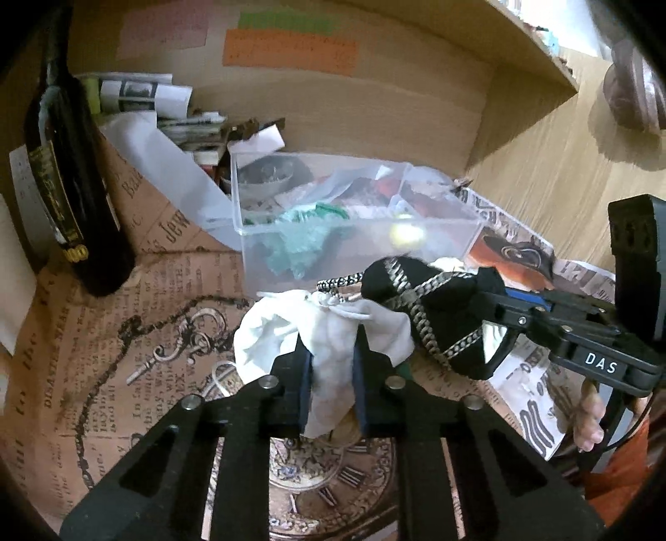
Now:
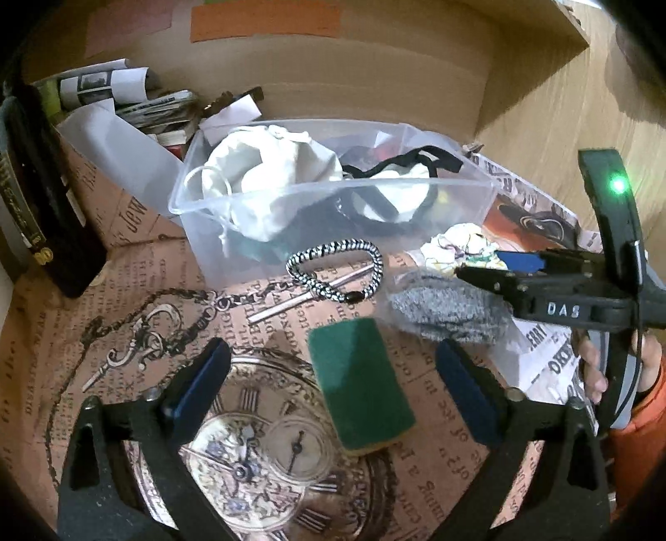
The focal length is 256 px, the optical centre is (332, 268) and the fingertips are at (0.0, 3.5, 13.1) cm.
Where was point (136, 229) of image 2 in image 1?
[175, 240]
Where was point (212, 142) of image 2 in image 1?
[241, 166]
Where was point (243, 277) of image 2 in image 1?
[278, 290]
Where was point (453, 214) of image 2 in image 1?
[443, 245]
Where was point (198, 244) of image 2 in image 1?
[251, 260]
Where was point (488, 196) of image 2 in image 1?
[475, 231]
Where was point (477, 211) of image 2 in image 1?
[464, 244]
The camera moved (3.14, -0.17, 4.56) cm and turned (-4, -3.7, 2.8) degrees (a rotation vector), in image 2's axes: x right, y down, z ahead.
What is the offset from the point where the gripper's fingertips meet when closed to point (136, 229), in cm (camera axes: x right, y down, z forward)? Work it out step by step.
Same point in image 1: (175, 240)
Lens distortion: too large to triangulate
Depth ≈ 17.3 cm
Right of the camera ≈ -17.1 cm
Down from the camera ≈ -3.4 cm
From the fingertips = (right, down, depth) - fingertips = (-17.1, -3.4, 17.3) - (0.0, 3.5, 13.1) = (-17.1, -6.9, 4.2) cm
Would closing now pinch that exact spot? no
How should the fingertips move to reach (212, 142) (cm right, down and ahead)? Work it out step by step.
Same point in image 1: (241, 166)
Lens distortion: too large to triangulate
Depth ≈ 23.0 cm
Right of the camera ≈ -12.9 cm
Down from the camera ≈ -13.6 cm
From the fingertips = (right, down, depth) - fingertips = (-12.9, -13.6, 23.0) - (0.0, 3.5, 13.1) = (-12.9, -17.1, 9.9) cm
Would closing now pinch that exact spot? no
